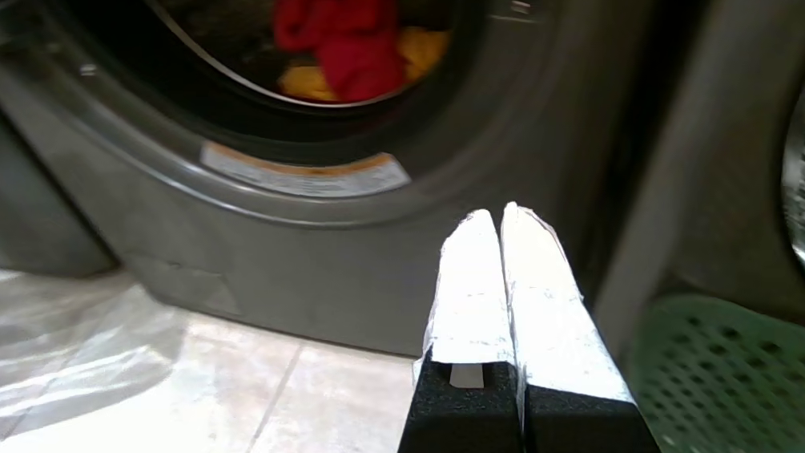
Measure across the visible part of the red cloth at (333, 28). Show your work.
Physical size ≈ 15.3 cm
Edge pixels: (274, 28), (398, 28)
Size in the image = 398 - 274 = 124 px
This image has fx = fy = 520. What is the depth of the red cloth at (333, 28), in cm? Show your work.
Depth = focal length × physical size / size in the image = 520 × 15.3 / 124 = 64.2 cm
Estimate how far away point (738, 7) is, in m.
0.329
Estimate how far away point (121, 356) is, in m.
0.792
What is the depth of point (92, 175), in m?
0.618
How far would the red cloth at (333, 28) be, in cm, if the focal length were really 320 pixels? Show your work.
Depth = focal length × physical size / size in the image = 320 × 15.3 / 124 = 39.5 cm
